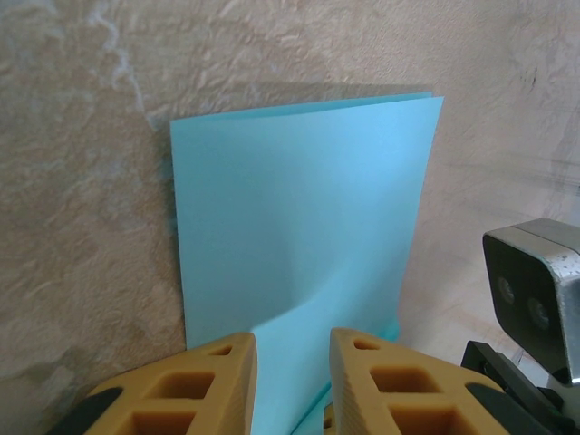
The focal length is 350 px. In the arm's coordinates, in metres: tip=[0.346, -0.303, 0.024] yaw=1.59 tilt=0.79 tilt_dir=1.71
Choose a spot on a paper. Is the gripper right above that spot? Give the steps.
Paper: pixel (299, 227)
Going straight down, the gripper lands at: (271, 331)
Offset right in the picture: about 0.010 m
Offset up in the picture: about 0.030 m
Picture right, in the arm's axes = (cos(yaw), sin(yaw)) = (cos(1.59), sin(1.59)) = (-0.019, 1.000)
Picture up, in the arm's axes = (-sin(yaw), cos(yaw)) = (-1.000, -0.019)
Move = offset right * picture right + offset up * picture up = 0.010 * (-0.019, 1.000) + 0.030 * (-1.000, -0.019) = (-0.030, 0.009) m
Goal = tip + move = (0.346, -0.303) + (-0.030, 0.009) = (0.316, -0.294) m
Length of the move = sqrt((-0.030)^2 + 0.009^2) = 0.031 m
Lined up (within 0.02 m)? 0.031 >= 0.02, so no
